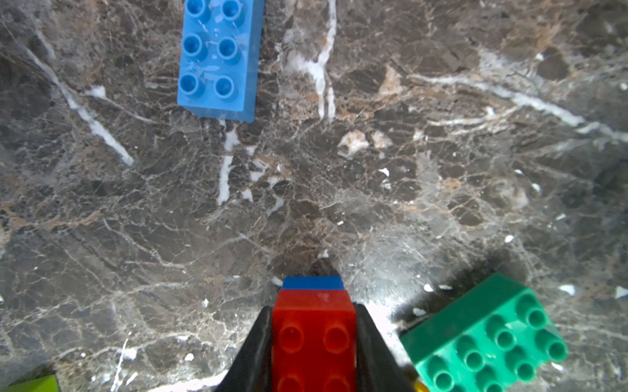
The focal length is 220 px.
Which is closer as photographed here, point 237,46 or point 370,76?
point 237,46

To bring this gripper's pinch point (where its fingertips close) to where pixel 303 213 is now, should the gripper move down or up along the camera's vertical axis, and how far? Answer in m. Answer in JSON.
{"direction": "up", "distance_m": 0.039}

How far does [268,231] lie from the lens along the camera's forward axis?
122 millimetres

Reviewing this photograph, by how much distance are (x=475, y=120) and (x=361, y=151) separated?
0.206ft

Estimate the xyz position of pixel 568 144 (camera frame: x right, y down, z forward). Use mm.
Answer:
(139, -23, 117)

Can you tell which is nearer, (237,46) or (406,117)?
(237,46)

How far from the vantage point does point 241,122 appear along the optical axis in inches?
4.78

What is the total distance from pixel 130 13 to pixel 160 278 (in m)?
0.14

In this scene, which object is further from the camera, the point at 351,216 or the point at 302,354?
the point at 351,216

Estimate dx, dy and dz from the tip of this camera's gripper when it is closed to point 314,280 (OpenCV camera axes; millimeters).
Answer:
(3, -7, 18)

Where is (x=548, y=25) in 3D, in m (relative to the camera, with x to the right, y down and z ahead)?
(0.127, -0.082, 0.116)

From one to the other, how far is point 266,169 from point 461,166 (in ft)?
0.35

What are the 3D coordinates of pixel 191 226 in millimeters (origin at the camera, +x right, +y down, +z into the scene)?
(-65, 19, 123)

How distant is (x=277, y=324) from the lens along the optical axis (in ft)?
0.26

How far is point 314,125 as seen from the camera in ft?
0.40

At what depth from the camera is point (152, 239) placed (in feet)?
0.41

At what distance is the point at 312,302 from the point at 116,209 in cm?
12.0

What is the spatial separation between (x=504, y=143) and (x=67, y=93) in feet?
0.80

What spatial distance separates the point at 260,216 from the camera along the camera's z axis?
12.2 centimetres

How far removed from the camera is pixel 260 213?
0.401ft

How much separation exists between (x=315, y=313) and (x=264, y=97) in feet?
0.34

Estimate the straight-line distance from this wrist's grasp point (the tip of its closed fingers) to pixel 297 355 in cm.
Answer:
1.8

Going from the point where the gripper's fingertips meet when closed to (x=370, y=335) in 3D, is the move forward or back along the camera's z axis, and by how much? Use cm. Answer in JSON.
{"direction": "back", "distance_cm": 2.2}

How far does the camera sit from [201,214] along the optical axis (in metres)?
0.12

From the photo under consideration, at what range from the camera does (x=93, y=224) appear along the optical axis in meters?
0.12
